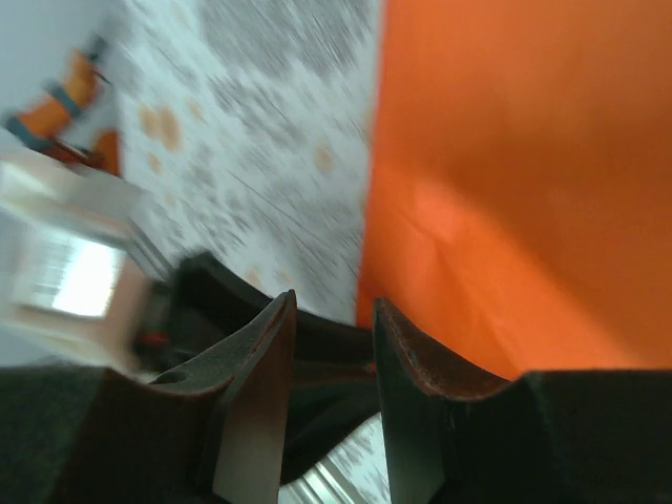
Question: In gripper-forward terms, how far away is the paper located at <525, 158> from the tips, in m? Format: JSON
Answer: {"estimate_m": 0.048}

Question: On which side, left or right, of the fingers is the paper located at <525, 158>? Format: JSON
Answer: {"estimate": "right"}

